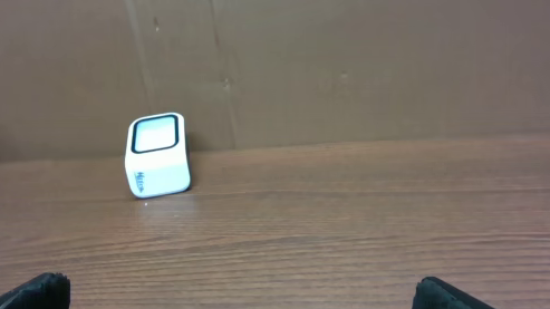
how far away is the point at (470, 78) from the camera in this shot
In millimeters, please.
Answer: 579 millimetres
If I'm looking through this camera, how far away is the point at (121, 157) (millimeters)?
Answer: 670 millimetres
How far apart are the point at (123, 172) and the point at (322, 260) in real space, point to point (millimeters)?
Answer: 401 millimetres
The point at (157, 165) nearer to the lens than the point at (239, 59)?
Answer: yes
